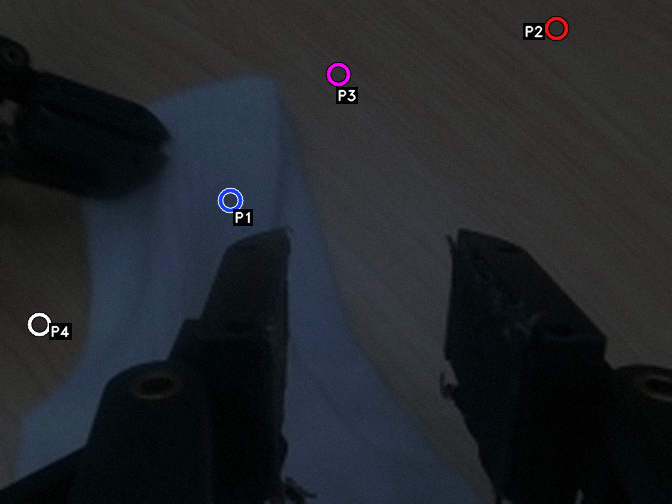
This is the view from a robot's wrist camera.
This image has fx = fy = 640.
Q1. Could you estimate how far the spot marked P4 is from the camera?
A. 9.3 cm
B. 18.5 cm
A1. B.

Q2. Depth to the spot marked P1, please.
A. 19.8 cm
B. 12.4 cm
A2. A.

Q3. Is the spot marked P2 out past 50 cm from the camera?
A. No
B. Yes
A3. A.

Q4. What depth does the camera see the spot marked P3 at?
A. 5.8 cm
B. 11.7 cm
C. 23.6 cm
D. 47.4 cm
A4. C.

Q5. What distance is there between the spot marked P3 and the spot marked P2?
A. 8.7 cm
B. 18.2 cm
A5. A.

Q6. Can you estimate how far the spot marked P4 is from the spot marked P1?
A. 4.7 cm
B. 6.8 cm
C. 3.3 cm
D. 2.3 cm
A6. B.

